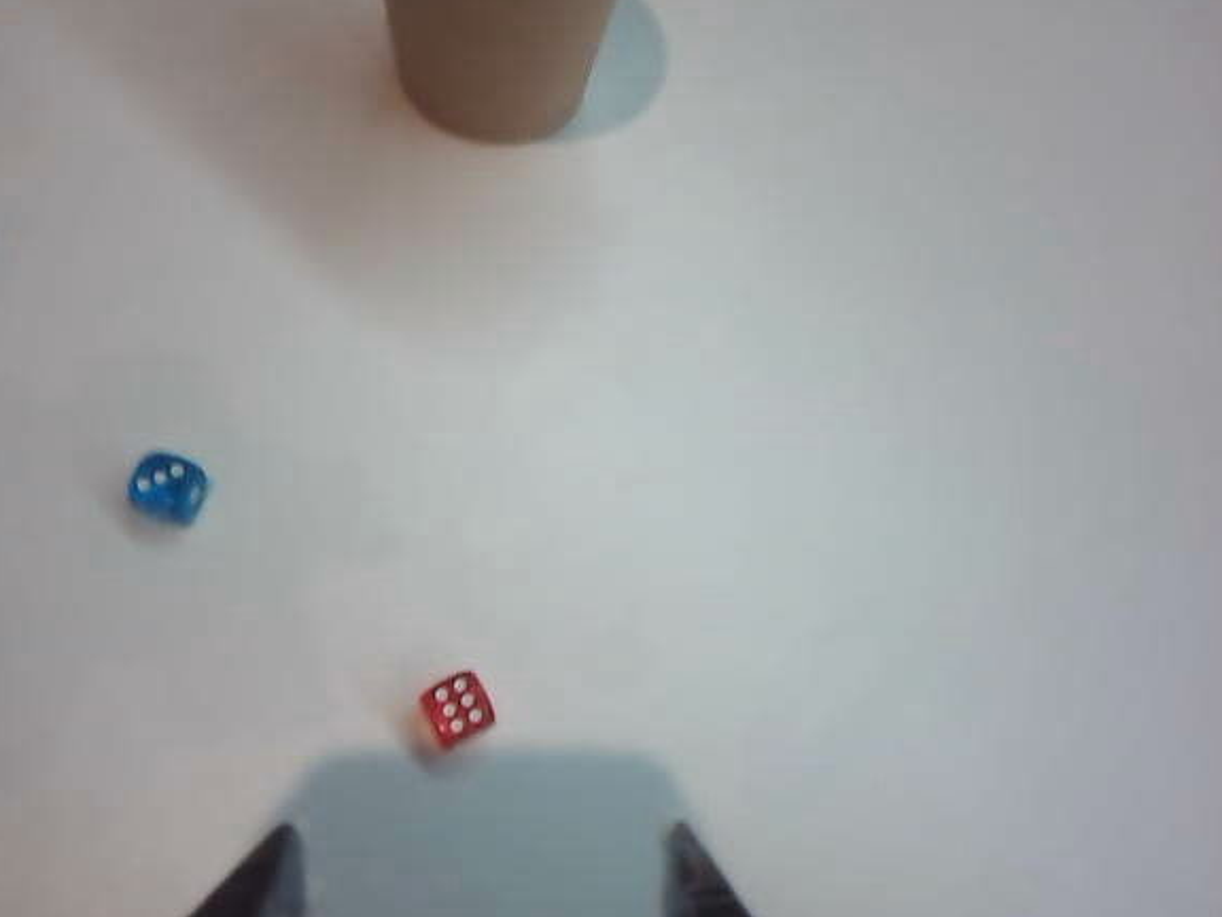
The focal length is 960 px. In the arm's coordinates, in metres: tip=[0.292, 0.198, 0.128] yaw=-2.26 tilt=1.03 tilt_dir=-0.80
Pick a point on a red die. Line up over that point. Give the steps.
Red die: at (452, 710)
Going straight down, the gripper lands at: (439, 879)
Gap right in the picture: about -0.001 m
Gap up in the picture: about 0.029 m
Picture right, in the arm's axes = (cos(yaw), sin(yaw)) = (cos(-2.26), sin(-2.26)) = (-0.636, -0.772)
Picture up, in the arm's axes = (-sin(yaw), cos(yaw)) = (0.772, -0.636)
Move = gap right * picture right + gap up * picture up = -0.001 * (-0.636, -0.772) + 0.029 * (0.772, -0.636) = (0.023, -0.018) m
Goal = tip + move = (0.292, 0.198) + (0.023, -0.018) = (0.315, 0.180) m
Distance to move = sqrt(0.023^2 + (-0.018)^2) = 0.029 m
Lined up before moving (within 0.02 m)? 0.029 >= 0.02, so no
